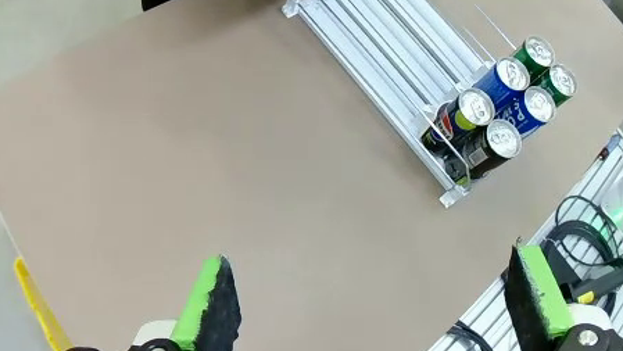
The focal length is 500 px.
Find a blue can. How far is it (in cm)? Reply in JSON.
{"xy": [530, 108], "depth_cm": 61.4}
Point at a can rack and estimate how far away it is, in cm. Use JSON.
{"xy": [407, 58], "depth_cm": 76.5}
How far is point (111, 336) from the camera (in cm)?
48.4
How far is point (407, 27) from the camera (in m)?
0.794
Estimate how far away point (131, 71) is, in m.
0.625
